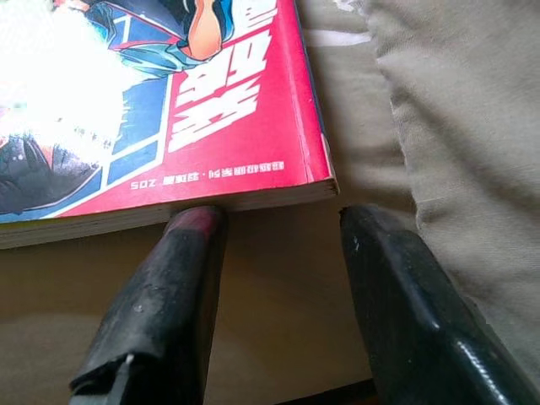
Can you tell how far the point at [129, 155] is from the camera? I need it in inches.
Estimated at 4.4 inches.
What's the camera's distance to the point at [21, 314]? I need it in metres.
The depth is 0.108 metres.
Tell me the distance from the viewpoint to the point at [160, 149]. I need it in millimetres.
Maybe 111 millimetres.
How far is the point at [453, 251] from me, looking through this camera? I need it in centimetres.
It's roughly 9.7 centimetres from the lens.
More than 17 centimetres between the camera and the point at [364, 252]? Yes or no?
No.
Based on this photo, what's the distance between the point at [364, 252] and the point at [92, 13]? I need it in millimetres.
The distance is about 153 millimetres.
